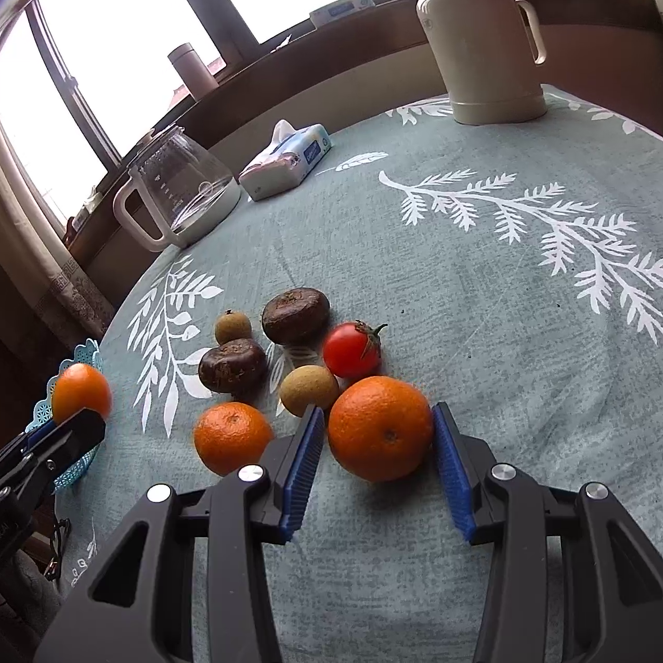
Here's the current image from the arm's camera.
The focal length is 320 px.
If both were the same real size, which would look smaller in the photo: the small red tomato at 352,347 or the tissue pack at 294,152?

The tissue pack

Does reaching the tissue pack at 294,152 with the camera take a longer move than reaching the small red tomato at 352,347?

Yes

